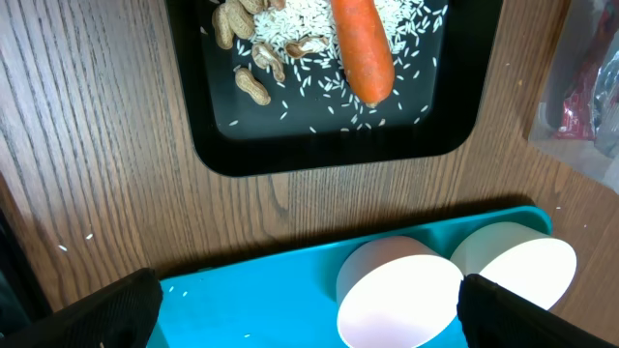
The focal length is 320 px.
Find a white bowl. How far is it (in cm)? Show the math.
Position in the image: (523, 259)
Edge pixels: (467, 238), (570, 282)
Size in pixels = √((570 − 467)² + (282 − 238)²) = 112 px
True size ≈ 10.8 cm
Depth = focal length × true size / size in pixels = 320 × 10.8 / 112 = 30.9 cm
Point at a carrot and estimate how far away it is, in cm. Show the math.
Position in the image: (364, 44)
Edge pixels: (341, 55), (387, 45)
Size in pixels = √((387 − 341)² + (55 − 45)²) = 47 px
True size ≈ 2.9 cm
Depth = focal length × true size / size in pixels = 320 × 2.9 / 47 = 19.7 cm
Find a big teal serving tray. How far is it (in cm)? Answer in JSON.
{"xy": [256, 303], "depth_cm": 30.1}
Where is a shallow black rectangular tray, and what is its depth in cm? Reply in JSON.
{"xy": [269, 145], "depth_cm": 22.9}
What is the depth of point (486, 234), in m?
0.303
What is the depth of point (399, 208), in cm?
28.8
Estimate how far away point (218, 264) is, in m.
0.276
